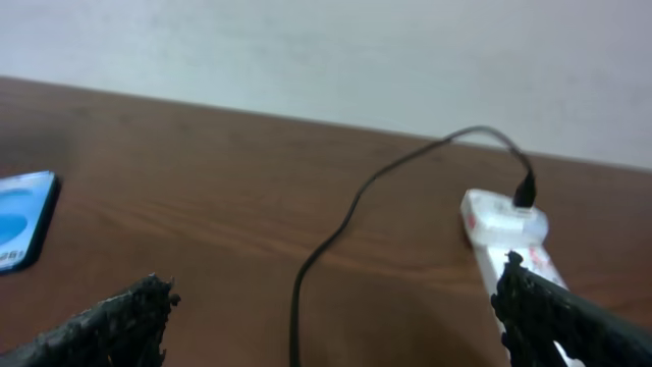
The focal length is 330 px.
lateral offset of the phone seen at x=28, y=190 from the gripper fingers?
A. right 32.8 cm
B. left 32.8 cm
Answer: B.
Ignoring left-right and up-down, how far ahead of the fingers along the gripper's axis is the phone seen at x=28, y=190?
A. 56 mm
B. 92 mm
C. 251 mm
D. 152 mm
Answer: C.
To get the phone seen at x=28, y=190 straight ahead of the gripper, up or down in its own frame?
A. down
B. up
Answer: A.
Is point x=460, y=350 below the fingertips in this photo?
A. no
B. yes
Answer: B.
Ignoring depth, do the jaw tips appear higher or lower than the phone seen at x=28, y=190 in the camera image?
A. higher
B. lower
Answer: B.
